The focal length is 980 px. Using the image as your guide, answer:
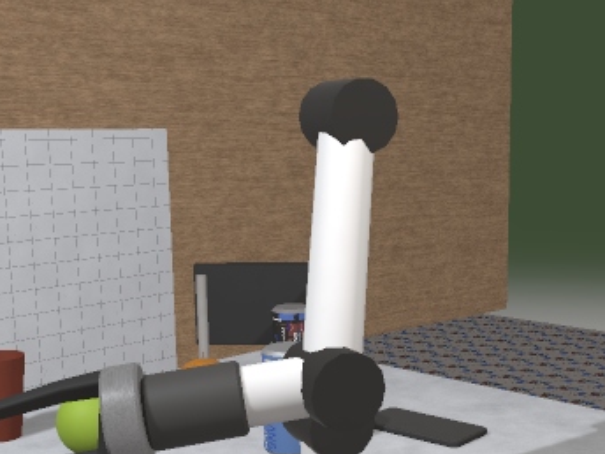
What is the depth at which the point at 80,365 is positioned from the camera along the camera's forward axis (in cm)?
179.1

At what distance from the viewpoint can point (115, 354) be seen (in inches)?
72.47

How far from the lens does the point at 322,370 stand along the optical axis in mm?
746

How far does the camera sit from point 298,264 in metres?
2.634

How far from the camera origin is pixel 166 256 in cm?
190.8

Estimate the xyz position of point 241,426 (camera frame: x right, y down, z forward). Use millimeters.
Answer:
(-47, 155, 760)

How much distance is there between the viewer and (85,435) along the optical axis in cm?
109.2

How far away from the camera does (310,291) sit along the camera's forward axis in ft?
2.640

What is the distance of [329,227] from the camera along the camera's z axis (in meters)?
0.812

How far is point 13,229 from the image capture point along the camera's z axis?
169.2 centimetres
